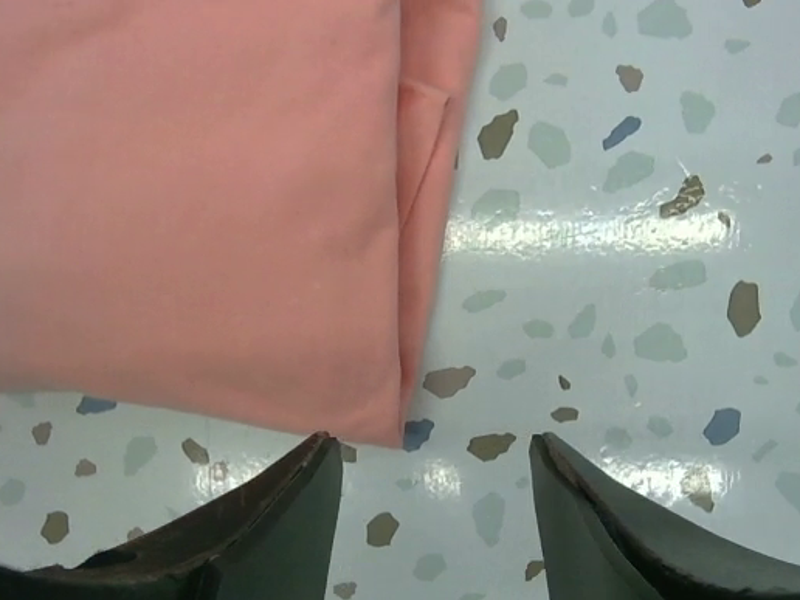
Question: tool tip to the salmon-pink cloth t-shirt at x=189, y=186, distance please
In metres, please. Just the number.
Answer: 0.136

